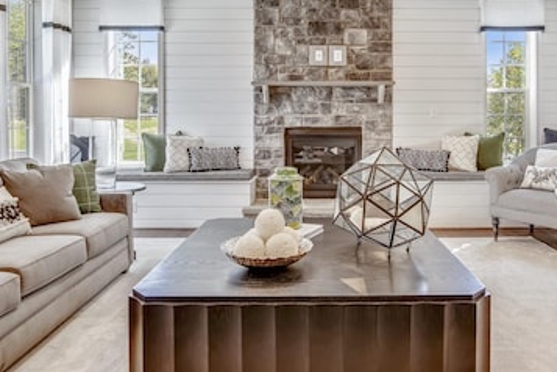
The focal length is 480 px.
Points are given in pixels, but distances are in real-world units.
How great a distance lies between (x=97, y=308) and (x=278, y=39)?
361 centimetres

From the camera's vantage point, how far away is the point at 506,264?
3779 millimetres

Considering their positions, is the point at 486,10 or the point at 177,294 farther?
the point at 486,10

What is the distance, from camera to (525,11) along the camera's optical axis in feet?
17.2

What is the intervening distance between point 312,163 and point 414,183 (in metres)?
3.63

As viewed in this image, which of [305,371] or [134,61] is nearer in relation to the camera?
[305,371]

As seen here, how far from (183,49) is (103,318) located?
11.7 ft

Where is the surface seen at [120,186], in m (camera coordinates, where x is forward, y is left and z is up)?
(4.46, 1.38, 0.01)

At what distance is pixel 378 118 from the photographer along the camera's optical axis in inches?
222

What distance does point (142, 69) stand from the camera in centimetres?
579

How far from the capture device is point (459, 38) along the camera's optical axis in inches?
214

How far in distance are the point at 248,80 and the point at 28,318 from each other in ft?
12.2

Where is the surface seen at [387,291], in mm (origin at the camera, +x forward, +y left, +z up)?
(1881, -426, -399)

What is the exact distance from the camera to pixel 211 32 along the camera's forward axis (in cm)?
564

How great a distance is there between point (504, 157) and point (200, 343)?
16.1ft

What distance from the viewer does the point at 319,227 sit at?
290 cm

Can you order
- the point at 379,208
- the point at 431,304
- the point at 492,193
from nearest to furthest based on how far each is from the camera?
the point at 431,304 < the point at 379,208 < the point at 492,193

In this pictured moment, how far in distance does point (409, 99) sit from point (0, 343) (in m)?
4.59

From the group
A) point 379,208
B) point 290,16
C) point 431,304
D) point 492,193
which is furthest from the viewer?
point 290,16

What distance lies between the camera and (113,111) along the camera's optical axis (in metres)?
4.19

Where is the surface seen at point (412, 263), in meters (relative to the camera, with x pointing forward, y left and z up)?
(2.21, -0.62, -0.35)

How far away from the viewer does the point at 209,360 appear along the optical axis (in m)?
1.92
